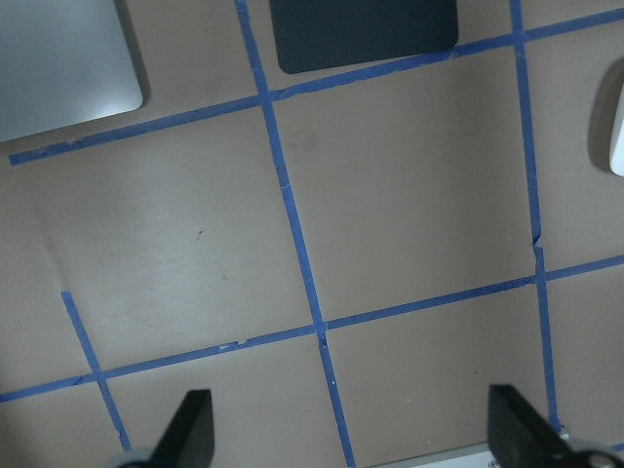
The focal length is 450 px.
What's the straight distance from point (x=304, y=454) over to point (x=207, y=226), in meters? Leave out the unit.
0.292
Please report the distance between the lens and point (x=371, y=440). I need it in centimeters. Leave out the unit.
52.3
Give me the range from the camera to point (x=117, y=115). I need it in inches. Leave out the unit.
16.5
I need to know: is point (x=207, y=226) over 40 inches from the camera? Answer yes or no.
no
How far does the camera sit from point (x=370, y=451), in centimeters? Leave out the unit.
52.8
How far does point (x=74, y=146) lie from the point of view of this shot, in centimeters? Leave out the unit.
42.5
